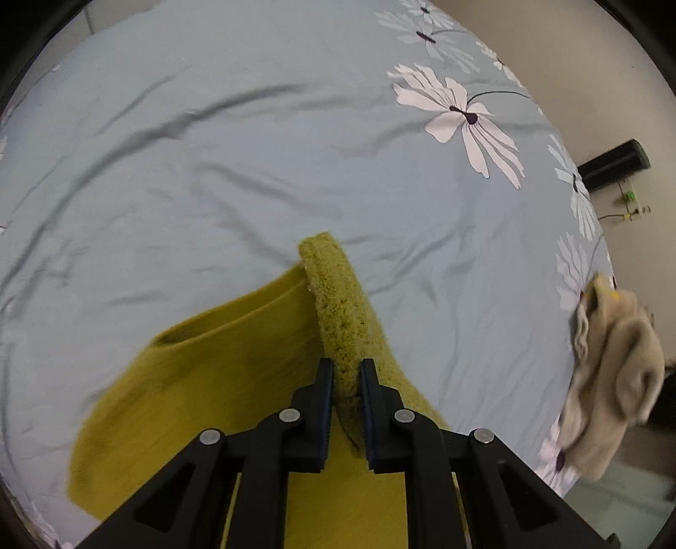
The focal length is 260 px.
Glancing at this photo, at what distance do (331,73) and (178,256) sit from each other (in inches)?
16.38

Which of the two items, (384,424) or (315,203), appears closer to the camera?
(384,424)

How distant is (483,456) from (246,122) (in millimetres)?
442

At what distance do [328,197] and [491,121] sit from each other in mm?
464

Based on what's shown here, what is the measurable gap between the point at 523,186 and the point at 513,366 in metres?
0.368

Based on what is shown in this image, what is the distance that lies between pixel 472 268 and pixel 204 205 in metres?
0.394

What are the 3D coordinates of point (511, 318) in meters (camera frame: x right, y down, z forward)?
(0.290, 0.049, 0.370)

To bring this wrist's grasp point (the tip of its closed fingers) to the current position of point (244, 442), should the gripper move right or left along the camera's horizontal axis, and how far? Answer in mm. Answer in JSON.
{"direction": "left", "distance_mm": 29}

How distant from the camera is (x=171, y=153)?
29.2 centimetres

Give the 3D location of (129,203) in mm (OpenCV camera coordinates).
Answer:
(-305, -125, 271)

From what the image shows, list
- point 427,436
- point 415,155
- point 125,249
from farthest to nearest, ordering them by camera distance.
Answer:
point 415,155
point 125,249
point 427,436

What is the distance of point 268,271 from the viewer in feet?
0.997

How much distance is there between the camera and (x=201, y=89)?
0.313m

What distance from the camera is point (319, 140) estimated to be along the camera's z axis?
0.338 meters

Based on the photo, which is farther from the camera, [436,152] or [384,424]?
[436,152]

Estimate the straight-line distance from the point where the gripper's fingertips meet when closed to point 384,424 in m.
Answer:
0.058

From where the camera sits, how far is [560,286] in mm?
403

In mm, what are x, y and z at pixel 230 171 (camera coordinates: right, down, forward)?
(-149, -161, 306)

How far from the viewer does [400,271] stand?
0.337 metres

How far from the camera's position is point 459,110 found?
1.362ft

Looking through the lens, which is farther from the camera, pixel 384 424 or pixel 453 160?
pixel 453 160

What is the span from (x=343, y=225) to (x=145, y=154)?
342 millimetres

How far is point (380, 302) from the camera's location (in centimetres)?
32.7

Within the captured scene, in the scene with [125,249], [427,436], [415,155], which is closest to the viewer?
[427,436]

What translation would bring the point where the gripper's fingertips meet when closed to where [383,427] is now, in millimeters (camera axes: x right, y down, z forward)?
(14, 9, -56)

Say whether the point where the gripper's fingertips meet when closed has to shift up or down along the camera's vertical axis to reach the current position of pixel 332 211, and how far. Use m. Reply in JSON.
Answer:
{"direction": "up", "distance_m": 0.136}

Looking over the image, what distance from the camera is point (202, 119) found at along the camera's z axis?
306 mm
